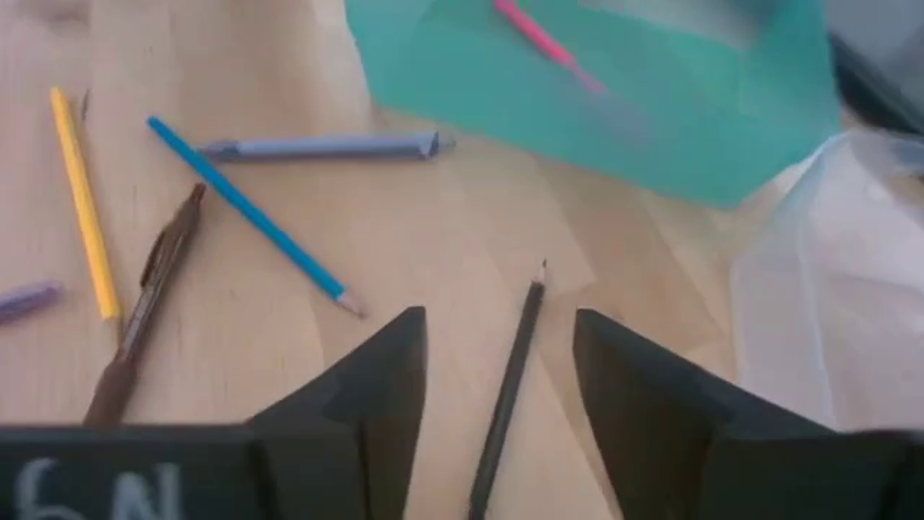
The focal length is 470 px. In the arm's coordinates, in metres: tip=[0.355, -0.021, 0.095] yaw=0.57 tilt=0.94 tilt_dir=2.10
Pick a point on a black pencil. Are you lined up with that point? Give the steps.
Black pencil: pixel (508, 390)
Going straight down, the gripper lands at: (473, 440)
Error right in the picture ≈ 0.017 m
Error up in the picture ≈ 0.020 m
Picture right, in the arm's axes = (cos(yaw), sin(yaw)) = (cos(0.57), sin(0.57)) = (0.842, 0.540)
Picture up, in the arm's axes = (-sin(yaw), cos(yaw)) = (-0.540, 0.842)
Move = error right * picture right + error up * picture up = 0.017 * (0.842, 0.540) + 0.020 * (-0.540, 0.842) = (0.004, 0.026) m
Target = tip + move = (0.355, -0.021) + (0.004, 0.026) = (0.359, 0.005) m
Length of the move = sqrt(0.004^2 + 0.026^2) = 0.026 m
Lined up (within 0.02 m)? 0.026 >= 0.02, so no
